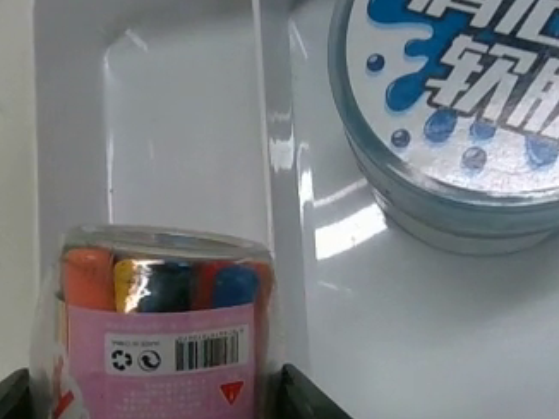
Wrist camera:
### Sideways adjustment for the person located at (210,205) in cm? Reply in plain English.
This image doesn't seem to have a person in it.

### Point to a round tin.
(530,48)

